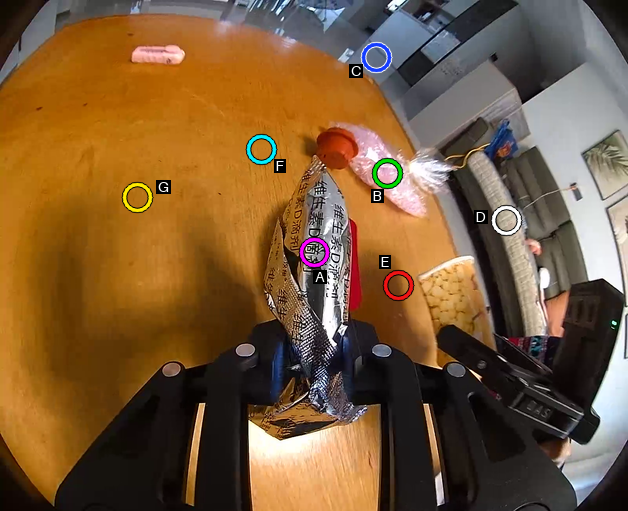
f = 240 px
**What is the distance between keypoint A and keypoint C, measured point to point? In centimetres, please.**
Approximately 393.7 cm

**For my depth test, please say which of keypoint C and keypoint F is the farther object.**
Keypoint C

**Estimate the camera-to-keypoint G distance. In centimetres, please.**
Approximately 13.2 cm

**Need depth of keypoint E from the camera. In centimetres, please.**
Approximately 24.0 cm

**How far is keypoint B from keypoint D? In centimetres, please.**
Approximately 159.6 cm

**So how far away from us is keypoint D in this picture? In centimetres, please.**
Approximately 127.9 cm

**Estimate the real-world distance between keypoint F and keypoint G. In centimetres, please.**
Approximately 11.9 cm

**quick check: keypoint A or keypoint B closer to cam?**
Keypoint A

